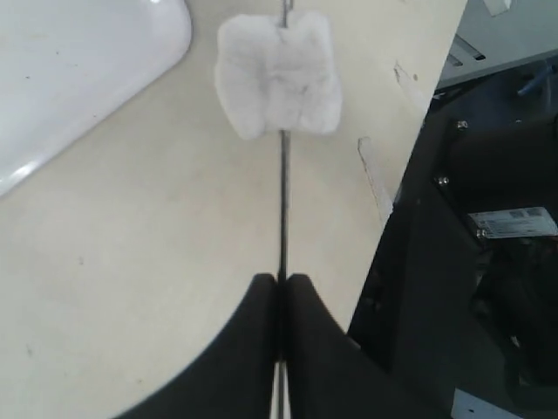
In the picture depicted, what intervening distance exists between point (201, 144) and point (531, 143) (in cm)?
25.0

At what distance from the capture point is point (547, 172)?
0.319 metres

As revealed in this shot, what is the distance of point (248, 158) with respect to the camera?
0.269m

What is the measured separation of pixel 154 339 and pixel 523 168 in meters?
0.290

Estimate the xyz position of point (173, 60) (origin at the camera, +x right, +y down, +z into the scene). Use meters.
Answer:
(-0.056, -0.071, 0.235)

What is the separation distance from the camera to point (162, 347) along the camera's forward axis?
8.34 inches

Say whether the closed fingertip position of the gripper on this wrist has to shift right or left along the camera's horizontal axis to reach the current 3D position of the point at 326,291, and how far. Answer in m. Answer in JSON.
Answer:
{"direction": "right", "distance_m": 0.032}

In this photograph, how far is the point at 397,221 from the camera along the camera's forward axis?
14.08 inches

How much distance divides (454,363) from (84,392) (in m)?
0.328

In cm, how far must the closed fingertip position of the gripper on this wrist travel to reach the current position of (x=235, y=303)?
13.1

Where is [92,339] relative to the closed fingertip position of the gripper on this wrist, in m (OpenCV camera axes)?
(-0.083, 0.034, 0.072)

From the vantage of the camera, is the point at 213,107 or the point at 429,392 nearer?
the point at 213,107

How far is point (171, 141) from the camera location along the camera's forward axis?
235 millimetres

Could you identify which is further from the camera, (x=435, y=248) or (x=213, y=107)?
(x=435, y=248)

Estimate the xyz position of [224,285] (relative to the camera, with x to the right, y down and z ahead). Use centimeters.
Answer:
(-3.0, 5.3, 24.1)

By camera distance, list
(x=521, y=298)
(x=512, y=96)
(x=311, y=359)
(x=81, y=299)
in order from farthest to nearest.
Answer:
(x=512, y=96) > (x=521, y=298) > (x=81, y=299) > (x=311, y=359)

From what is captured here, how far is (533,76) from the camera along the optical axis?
132.59 inches

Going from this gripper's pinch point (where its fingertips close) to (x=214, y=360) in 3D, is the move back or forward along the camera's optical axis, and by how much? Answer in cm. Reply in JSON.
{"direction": "back", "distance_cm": 4.6}

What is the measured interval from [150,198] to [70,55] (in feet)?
0.253

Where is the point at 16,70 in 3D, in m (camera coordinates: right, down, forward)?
(-0.114, -0.052, 0.189)

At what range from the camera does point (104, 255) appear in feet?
0.661

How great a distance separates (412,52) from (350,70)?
0.373 ft

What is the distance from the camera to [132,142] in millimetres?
220

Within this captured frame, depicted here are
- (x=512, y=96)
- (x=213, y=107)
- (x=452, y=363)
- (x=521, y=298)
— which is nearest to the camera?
(x=213, y=107)

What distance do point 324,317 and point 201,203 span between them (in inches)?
6.27

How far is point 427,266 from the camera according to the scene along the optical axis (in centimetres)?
36.1

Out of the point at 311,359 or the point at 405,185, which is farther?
the point at 405,185
